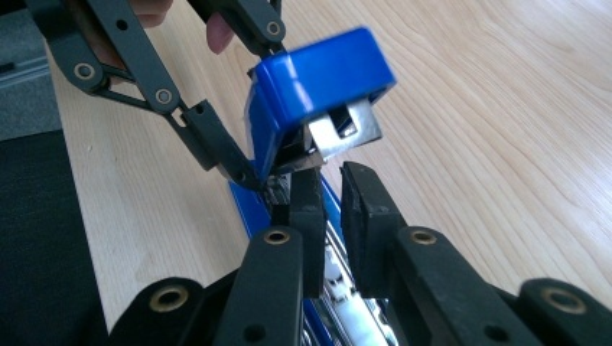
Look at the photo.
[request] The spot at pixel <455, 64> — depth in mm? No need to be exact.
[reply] It's 229 mm away.
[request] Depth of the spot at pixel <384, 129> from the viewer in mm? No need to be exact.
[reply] About 203 mm.
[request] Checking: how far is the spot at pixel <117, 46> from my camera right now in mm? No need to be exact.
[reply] Depth: 99 mm.
